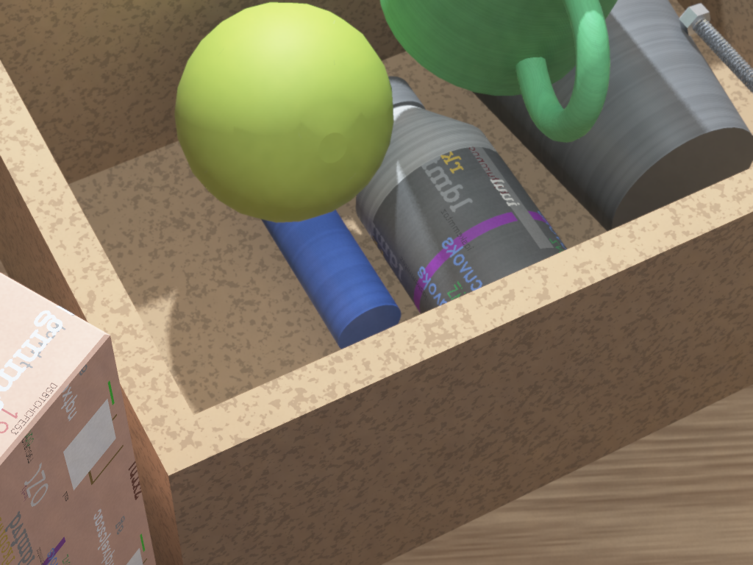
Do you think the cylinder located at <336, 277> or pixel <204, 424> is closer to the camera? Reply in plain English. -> Pixel <204, 424>.
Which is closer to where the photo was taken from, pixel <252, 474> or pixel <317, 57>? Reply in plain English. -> Pixel <252, 474>, by the look of it.
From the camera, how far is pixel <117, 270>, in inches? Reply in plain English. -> The depth is 24.4 in.
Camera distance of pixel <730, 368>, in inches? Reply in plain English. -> Pixel <730, 368> sits about 22.9 in away.
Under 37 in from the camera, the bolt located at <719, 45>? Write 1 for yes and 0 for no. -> 1
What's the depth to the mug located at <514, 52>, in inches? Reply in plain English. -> The camera is 21.4 in from the mug located at <514, 52>.
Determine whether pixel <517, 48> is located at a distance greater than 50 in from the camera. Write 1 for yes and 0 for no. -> 0
